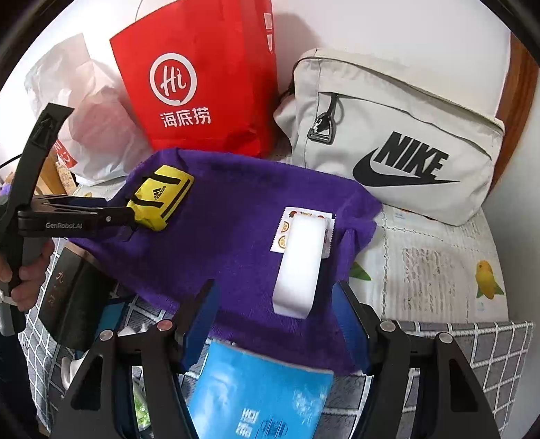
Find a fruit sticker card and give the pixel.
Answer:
[286,229]

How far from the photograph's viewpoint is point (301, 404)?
0.304 feet

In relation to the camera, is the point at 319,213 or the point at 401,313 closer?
the point at 401,313

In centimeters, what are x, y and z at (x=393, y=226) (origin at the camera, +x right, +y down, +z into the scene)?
(15.7, 0.7, 23.7)

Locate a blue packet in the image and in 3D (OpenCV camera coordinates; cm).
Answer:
[258,402], at (-0.8, 11.2, 9.5)

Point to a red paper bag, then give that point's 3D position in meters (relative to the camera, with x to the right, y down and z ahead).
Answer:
(203,83), at (-0.088, -0.177, 0.227)

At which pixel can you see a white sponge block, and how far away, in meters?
(303, 267), 0.156 meters

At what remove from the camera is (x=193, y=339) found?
0.07 metres

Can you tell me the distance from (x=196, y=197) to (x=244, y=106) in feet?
0.46

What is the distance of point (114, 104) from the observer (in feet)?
0.93

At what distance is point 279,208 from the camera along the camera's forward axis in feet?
0.86

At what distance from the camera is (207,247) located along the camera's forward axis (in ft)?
0.77

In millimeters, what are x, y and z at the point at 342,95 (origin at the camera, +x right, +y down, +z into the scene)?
(83, -145, 208)

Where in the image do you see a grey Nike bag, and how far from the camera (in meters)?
(400, 139), 0.195 meters

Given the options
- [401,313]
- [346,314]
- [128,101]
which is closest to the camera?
[346,314]

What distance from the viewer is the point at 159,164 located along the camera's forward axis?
32.0 cm

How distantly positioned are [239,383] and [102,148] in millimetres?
414

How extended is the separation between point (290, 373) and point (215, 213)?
0.21 meters

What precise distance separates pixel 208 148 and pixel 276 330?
27.4 cm

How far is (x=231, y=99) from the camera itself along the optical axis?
0.793 ft

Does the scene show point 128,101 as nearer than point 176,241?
No

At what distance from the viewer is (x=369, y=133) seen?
208 millimetres
